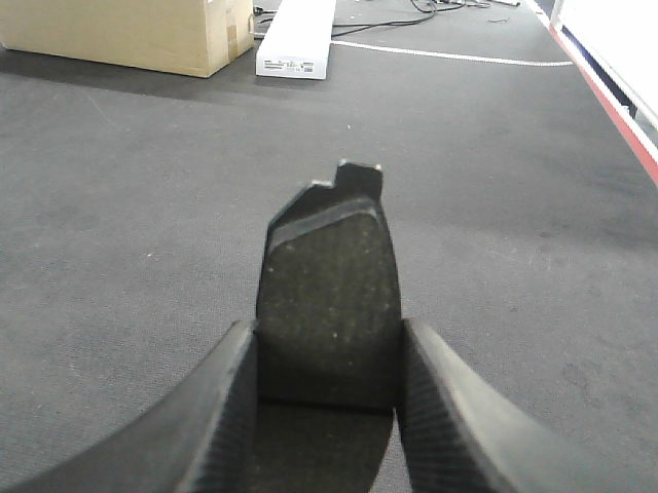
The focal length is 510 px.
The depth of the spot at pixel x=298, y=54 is 100 cm.
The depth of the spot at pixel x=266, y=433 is 12 cm.
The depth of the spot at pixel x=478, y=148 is 80 cm.
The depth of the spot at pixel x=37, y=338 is 44 cm.
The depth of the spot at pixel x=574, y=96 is 101 cm.
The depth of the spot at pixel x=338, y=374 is 12 cm.
